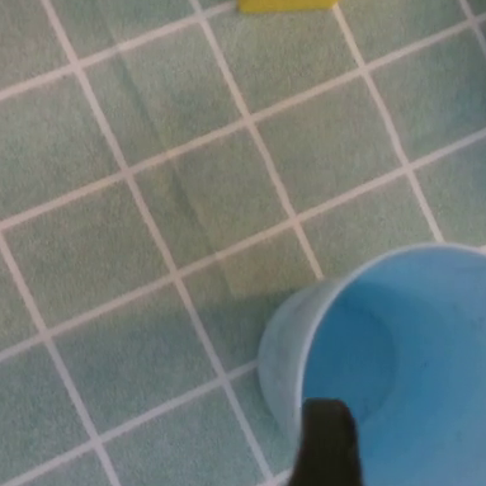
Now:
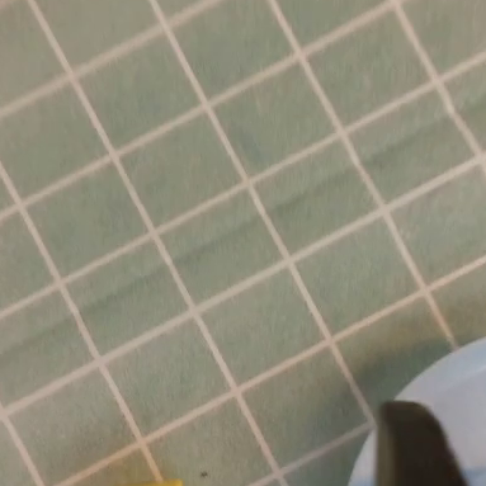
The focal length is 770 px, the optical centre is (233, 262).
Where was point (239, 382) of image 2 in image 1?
out of view
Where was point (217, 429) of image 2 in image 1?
out of view
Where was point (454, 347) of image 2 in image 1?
out of view
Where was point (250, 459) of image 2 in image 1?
out of view
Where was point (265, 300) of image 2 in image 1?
out of view
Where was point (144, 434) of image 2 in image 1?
out of view
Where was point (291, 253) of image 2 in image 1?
out of view
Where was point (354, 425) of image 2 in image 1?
out of view
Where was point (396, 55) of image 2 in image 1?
out of view
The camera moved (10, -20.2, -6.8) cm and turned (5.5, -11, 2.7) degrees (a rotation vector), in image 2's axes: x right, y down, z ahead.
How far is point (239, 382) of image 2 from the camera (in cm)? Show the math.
Same point in image 1: out of view, so can't triangulate
Estimated depth: about 35.5 cm
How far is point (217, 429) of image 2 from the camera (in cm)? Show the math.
Same point in image 1: out of view, so can't triangulate
Estimated depth: about 35.3 cm
